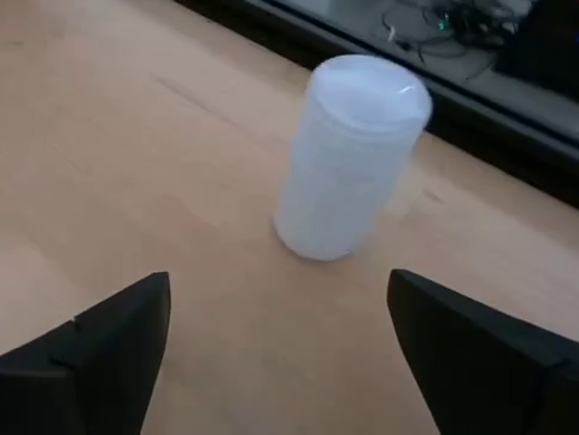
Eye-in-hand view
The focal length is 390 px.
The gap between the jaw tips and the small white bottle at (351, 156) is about 4 cm.
